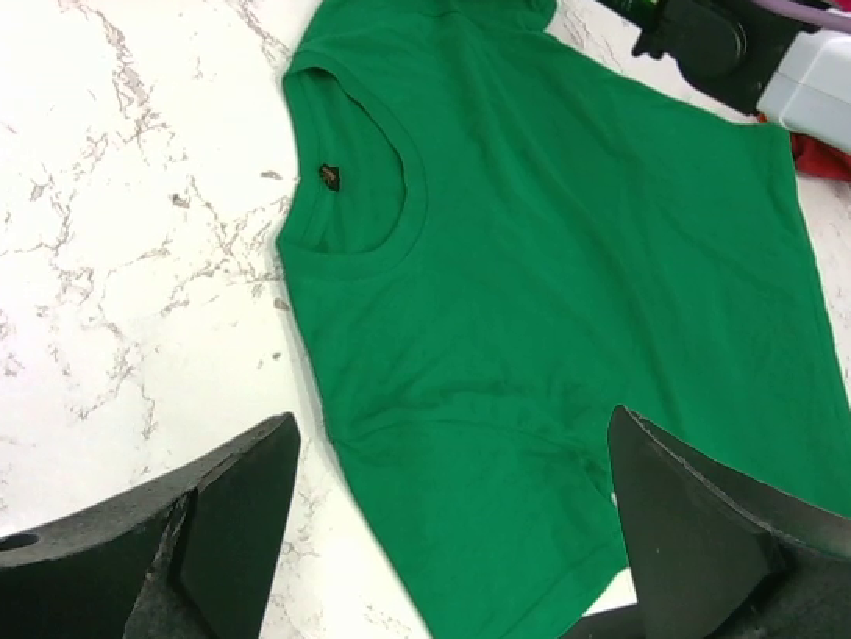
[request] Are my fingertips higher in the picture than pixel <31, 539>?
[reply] yes
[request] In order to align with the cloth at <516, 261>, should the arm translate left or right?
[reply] right
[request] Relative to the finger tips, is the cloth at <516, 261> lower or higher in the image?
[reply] higher
